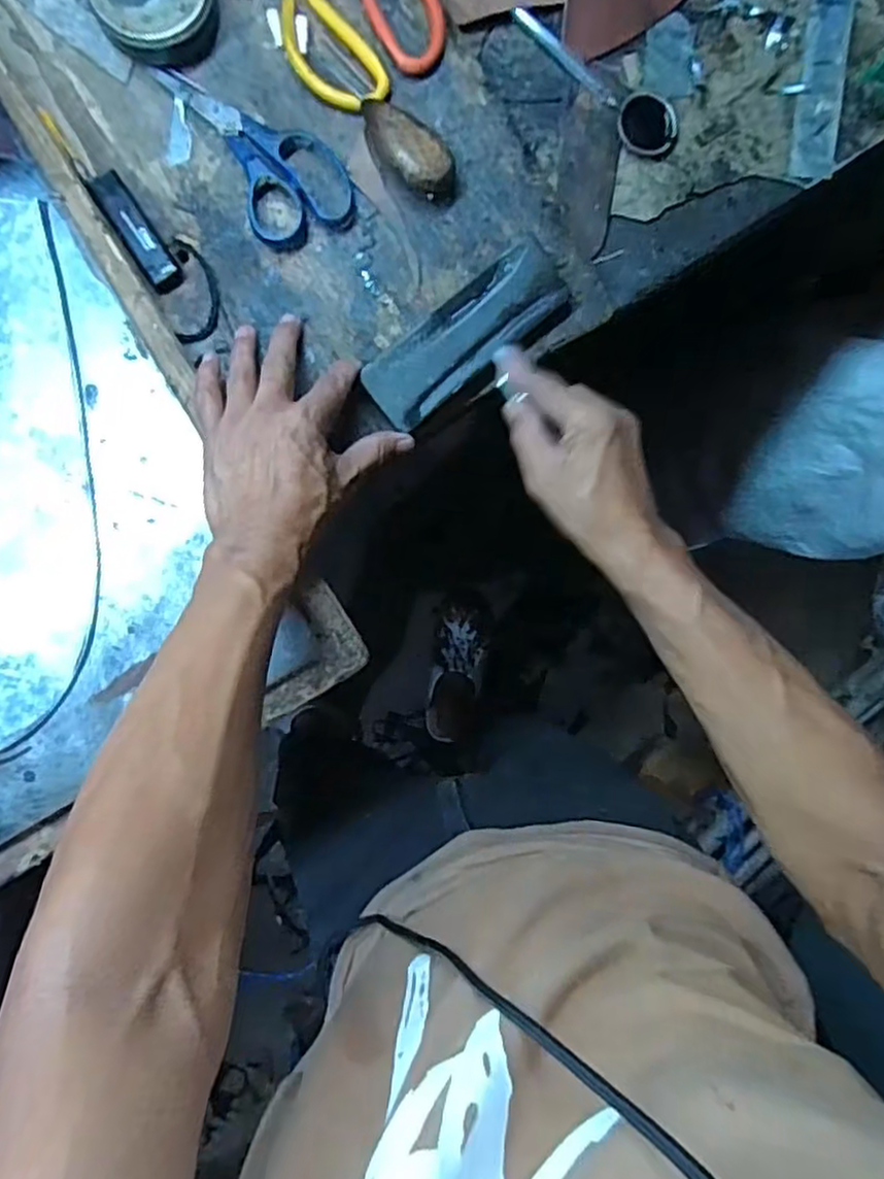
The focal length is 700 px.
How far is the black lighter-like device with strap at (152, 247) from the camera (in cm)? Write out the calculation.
Edges: (110, 170), (211, 335)
Actual size across the view ≈ 12.9 cm
Size in the image = sqrt((211 - 110)^2 + (335 - 170)^2) = 193 px
Distance = focal length * actual size / size in the image = 700 * 12.9 / 193 = 46.8 cm
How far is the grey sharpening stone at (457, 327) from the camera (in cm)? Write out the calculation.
Edges: (379, 412), (556, 269)
Actual size across the view ≈ 15.5 cm
Size in the image = sqrt((556 - 379)^2 + (412 - 269)^2) = 228 px
Distance = focal length * actual size / size in the image = 700 * 15.5 / 228 = 47.6 cm
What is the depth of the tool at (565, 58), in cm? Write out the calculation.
Edges: (513, 9), (617, 108)
Actual size across the view ≈ 10.2 cm
Size in the image = sqrt((617 - 513)^2 + (108 - 9)^2) = 144 px
Distance = focal length * actual size / size in the image = 700 * 10.2 / 144 = 49.6 cm
